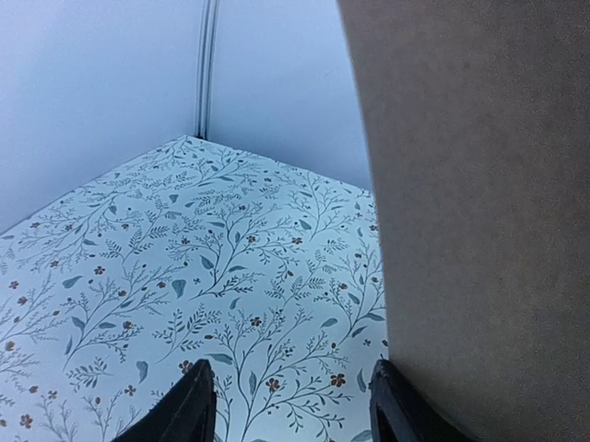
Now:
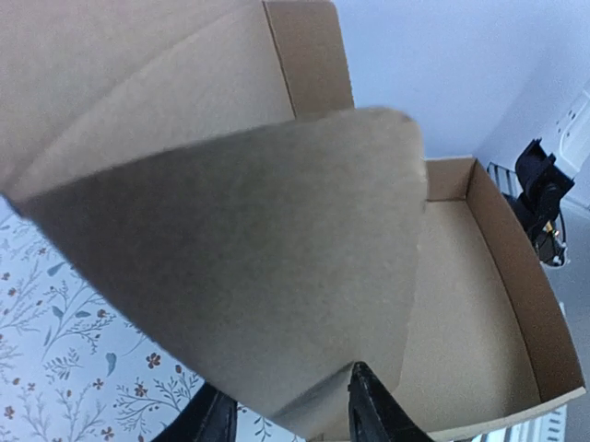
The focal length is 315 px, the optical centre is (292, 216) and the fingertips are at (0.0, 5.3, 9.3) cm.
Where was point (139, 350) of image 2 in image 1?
[171, 358]
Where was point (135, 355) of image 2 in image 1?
[167, 363]
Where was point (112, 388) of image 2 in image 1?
[145, 393]
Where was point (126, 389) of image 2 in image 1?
[161, 393]
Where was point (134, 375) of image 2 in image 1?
[168, 380]
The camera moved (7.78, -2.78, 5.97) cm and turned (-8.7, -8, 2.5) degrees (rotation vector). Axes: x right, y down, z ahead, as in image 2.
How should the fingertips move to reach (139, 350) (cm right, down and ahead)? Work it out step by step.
Same point in image 1: (171, 358)
Lens distortion: too large to triangulate
Depth by eye ≈ 28.4 cm
Right of the camera ≈ -16.1 cm
Down from the camera ≈ 14.1 cm
From the fingertips = (right, down, depth) - fingertips = (-16.1, 14.1, 28.4) - (0.0, 5.3, 9.3) = (-16.1, 8.8, 19.1) cm
Would closing now pinch that exact spot? no
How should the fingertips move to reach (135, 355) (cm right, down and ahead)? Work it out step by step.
Same point in image 1: (167, 363)
Lens distortion: too large to triangulate
Depth by eye ≈ 27.9 cm
Right of the camera ≈ -16.5 cm
Down from the camera ≈ 14.6 cm
From the fingertips = (right, down, depth) - fingertips = (-16.5, 14.6, 27.9) - (0.0, 5.3, 9.3) = (-16.5, 9.3, 18.6) cm
Would closing now pinch that exact spot? no
